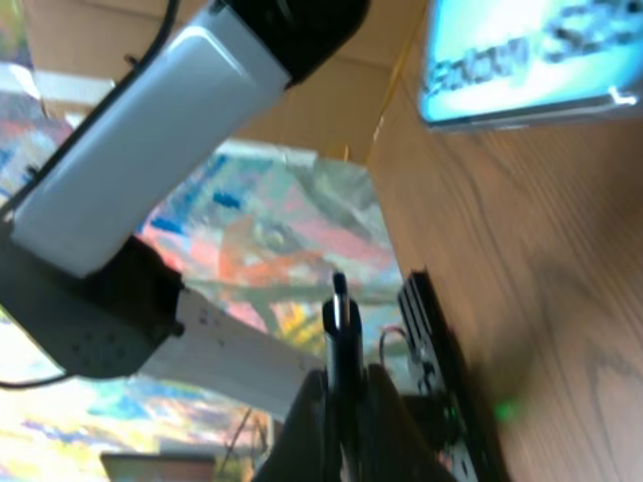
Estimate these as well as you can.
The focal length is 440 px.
### 800 millimetres: is the point at (42, 443) farther than that from the camera? (Y/N)
Y

### 400 millimetres: is the point at (103, 40) farther than that from the camera? (Y/N)
Y

### 140 millimetres: is the point at (590, 85) farther than that from the camera? (Y/N)
N

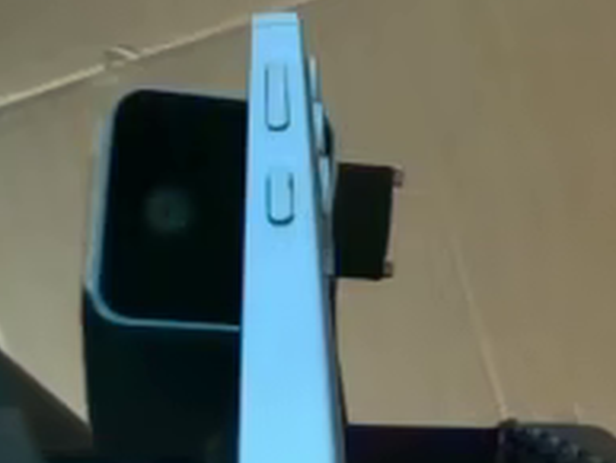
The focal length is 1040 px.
### 1800 millimetres: is the point at (604, 27) farther than that from the camera? (Y/N)
N

### 440 millimetres: is the point at (572, 237) farther than that from the camera? (Y/N)
Y

### 1000 millimetres: is the point at (493, 154) farther than that from the camera? (Y/N)
N

